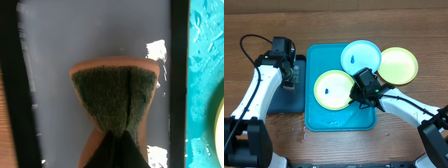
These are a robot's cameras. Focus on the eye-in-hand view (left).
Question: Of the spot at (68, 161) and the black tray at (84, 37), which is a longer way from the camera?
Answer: That would be the spot at (68, 161).

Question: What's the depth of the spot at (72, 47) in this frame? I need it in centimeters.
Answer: I'd estimate 18.0 cm.

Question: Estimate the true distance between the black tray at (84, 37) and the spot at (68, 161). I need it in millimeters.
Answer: Best guess: 166 mm.

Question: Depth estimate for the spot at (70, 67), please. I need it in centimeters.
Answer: 18.5 cm, roughly.

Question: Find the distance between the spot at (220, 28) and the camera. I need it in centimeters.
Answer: I'd say 15.3 cm.

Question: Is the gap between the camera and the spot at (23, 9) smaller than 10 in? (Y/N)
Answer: Y.

